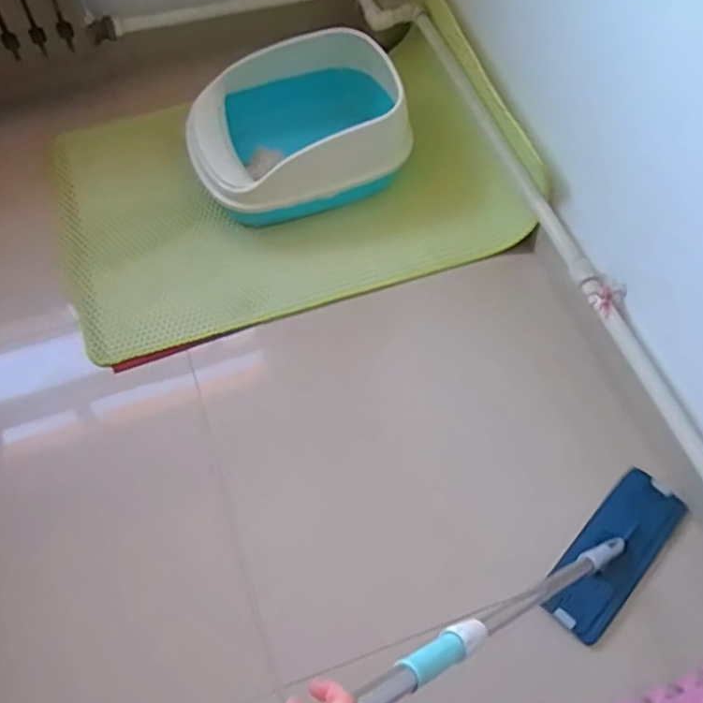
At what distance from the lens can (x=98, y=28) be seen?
1.480 metres

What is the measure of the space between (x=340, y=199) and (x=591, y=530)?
83.2 cm

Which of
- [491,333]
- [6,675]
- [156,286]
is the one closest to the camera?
[6,675]

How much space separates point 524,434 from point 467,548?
0.280 m

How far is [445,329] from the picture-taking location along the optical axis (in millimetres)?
1440

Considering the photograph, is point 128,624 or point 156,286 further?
point 156,286

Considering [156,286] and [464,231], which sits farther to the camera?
[464,231]

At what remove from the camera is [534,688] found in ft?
3.794

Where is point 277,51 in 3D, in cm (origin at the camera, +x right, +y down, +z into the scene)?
(-16.3, -65.9, 144.1)

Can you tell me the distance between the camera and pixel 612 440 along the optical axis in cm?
138.6

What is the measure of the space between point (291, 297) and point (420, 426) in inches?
15.38

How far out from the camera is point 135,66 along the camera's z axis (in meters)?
1.592

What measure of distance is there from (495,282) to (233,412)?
0.636 m

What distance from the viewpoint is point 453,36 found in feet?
4.898

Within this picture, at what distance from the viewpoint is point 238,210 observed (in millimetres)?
1352

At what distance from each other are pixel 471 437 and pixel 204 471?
574 millimetres

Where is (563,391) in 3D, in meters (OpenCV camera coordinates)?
(0.456, 0.087, 1.431)

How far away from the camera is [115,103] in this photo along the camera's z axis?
5.347 ft

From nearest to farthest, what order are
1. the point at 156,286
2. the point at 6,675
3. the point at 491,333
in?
the point at 6,675 < the point at 156,286 < the point at 491,333

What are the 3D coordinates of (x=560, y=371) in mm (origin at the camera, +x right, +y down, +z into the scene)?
(452, 43, 1439)

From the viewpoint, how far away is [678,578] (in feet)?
3.983

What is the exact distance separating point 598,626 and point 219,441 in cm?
73.8
